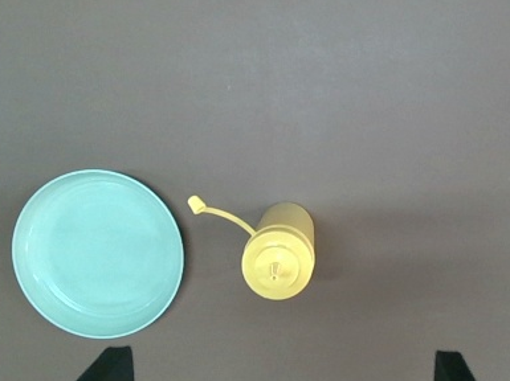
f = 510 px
Prompt: What's the left-right separation from the fingertips to the yellow squeeze bottle, in mm? No need to be exact.
Response: 22 millimetres left

Prompt: Is the yellow squeeze bottle beyond where the jaws end up after a 100 millimetres advance along their pointing direction? Answer yes or no.
Response: yes

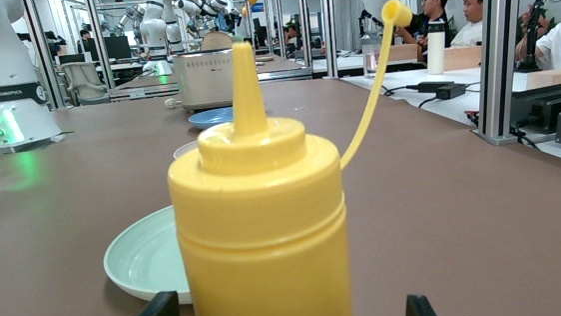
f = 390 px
Prompt: What's the left-right separation from the fingertips to the bottle at (x=258, y=195), in mm? No need to be exact.
Response: 8 millimetres left

Prompt: Is the plate at (x=143, y=258) beyond where the jaws end up after a 400 millimetres advance along their pointing direction? Answer yes or no.
Response: no

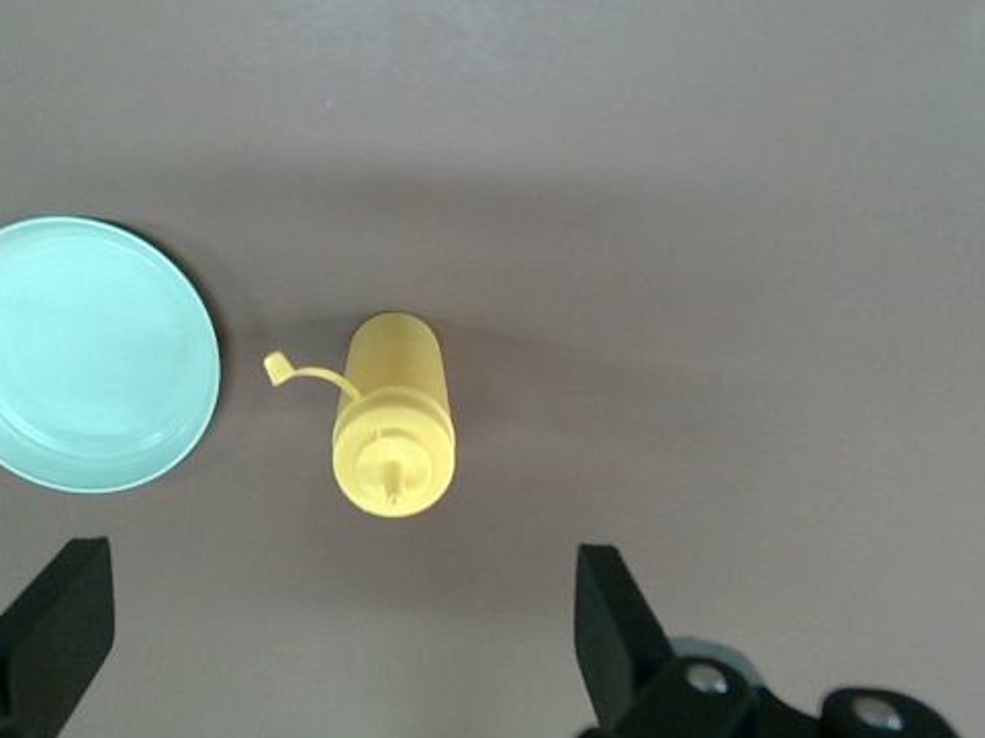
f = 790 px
Prompt: What's the left-right separation from the fingertips to the blue plate at (x=74, y=342), in mm? No need to be exact.
Response: 215 millimetres left

Prompt: Is the yellow squeeze bottle beyond where the jaws end up after a 110 millimetres advance along their pointing direction? Answer yes or no.
Response: yes

